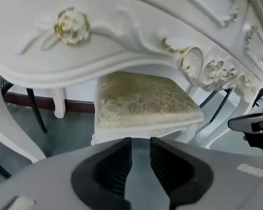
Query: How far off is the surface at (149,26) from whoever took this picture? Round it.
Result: About 3 inches.
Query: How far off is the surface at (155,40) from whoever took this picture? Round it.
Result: About 3 inches.
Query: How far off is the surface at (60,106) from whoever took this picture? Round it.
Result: About 21 inches.
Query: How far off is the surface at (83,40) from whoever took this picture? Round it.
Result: About 3 inches.
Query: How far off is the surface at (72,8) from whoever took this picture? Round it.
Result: About 2 inches.
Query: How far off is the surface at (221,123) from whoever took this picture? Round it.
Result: About 40 inches.
